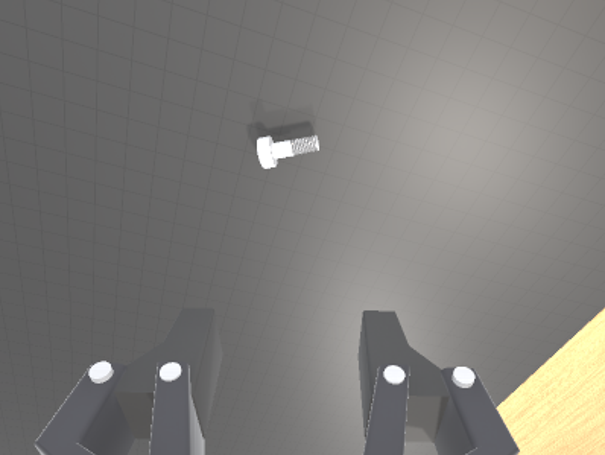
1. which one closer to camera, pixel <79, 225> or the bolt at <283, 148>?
bolt at <283, 148>
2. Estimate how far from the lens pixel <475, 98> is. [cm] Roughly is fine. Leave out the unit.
22
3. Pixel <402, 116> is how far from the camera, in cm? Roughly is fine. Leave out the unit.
23
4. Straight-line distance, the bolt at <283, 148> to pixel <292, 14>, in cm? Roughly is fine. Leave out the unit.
6
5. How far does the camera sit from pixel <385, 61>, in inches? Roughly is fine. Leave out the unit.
8
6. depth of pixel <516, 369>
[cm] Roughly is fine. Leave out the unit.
36
